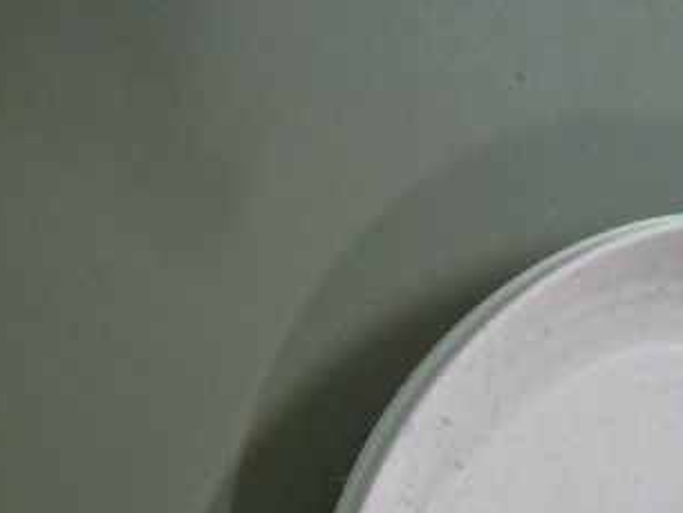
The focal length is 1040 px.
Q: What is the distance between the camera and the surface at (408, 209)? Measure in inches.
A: About 10.5 in.
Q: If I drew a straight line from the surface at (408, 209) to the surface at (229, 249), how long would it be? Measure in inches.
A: About 1.9 in.
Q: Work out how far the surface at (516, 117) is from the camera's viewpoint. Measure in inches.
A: 10.9 in.
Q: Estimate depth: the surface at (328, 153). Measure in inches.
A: About 10.2 in.
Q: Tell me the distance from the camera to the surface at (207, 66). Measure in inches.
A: The depth is 9.7 in.
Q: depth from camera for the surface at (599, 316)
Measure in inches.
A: I'd say 10.8 in.
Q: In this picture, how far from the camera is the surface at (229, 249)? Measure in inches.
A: I'd say 9.9 in.
